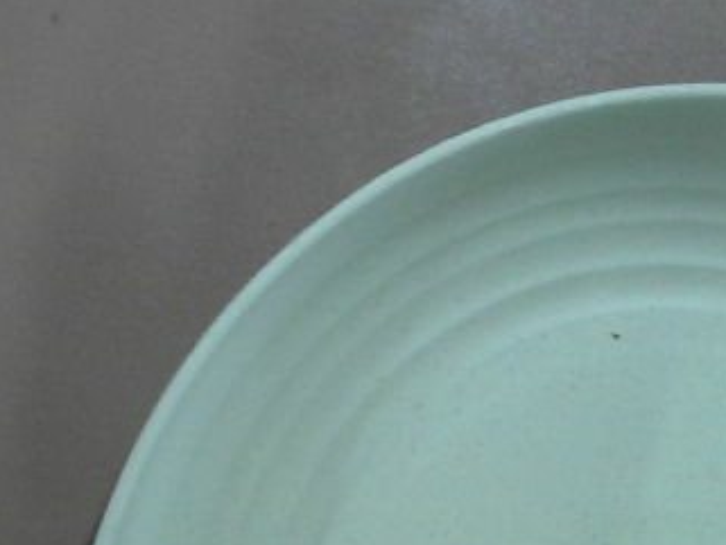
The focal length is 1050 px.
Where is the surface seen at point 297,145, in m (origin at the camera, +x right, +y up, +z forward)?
(-0.014, 0.027, 0.225)

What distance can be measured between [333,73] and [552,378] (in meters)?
0.080

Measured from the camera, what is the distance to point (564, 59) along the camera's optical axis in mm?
232

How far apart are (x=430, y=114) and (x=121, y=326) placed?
0.264 feet

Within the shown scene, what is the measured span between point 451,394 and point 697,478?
0.172 feet

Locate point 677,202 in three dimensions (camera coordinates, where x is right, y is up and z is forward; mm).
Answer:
(64, 14, 218)

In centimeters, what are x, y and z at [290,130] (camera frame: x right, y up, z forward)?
(-1.6, 3.1, 22.5)

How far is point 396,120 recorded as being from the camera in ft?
0.745

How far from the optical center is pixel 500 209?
0.212 metres

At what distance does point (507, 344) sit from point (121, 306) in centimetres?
8.0

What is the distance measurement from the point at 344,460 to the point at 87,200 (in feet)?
0.251

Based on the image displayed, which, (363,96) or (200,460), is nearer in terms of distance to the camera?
(200,460)

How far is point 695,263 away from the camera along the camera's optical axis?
221 mm

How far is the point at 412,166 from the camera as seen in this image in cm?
20.3

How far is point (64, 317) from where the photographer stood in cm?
21.5

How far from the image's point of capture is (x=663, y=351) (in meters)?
0.220

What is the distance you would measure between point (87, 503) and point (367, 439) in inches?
2.29

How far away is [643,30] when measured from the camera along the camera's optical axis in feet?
0.768

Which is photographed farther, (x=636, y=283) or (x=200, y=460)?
(x=636, y=283)

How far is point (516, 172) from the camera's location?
0.688ft

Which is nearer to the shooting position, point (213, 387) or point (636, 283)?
point (213, 387)
